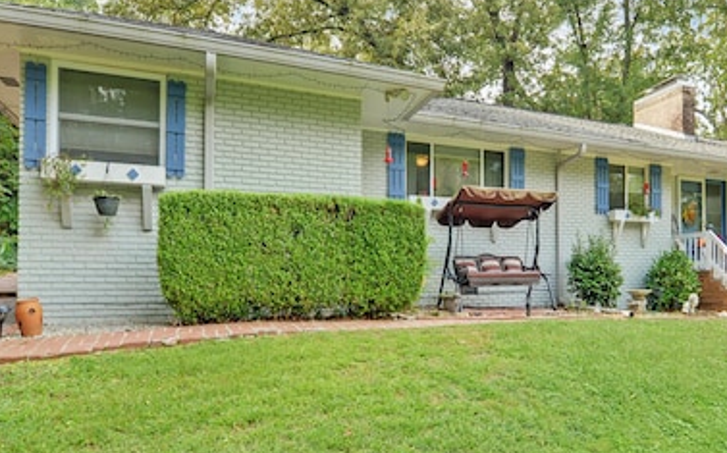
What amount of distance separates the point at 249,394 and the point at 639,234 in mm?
9415

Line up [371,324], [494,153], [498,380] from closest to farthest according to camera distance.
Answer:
[498,380] → [371,324] → [494,153]

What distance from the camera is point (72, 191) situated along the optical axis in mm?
7066

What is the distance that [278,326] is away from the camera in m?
6.64

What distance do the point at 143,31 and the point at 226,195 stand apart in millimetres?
1952

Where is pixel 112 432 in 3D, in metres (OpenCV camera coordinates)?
(-1.55, 1.28, 4.13)

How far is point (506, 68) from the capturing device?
61.4 ft

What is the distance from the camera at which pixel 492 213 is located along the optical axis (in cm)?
906

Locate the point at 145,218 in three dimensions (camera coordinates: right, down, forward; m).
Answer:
(-2.53, -0.12, 7.44)

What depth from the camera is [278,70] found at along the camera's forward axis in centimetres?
753

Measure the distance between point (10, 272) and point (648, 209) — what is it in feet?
46.1

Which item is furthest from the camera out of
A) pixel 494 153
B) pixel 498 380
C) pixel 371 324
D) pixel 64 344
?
pixel 494 153

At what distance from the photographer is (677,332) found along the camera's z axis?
6.97 m

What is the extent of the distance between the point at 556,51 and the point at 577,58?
0.79m

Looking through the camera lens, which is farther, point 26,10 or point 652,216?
point 652,216

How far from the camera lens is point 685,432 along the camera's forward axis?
175 inches

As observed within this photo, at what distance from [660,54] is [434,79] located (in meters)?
16.4

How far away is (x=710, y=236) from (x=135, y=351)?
1093 cm

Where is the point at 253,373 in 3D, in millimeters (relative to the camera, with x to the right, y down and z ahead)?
(-831, 1136, 4942)

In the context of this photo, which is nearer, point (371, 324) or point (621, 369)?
point (621, 369)

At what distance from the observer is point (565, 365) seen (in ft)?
17.7

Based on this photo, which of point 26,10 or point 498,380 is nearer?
point 498,380

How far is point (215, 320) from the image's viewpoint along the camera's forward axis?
23.0 feet
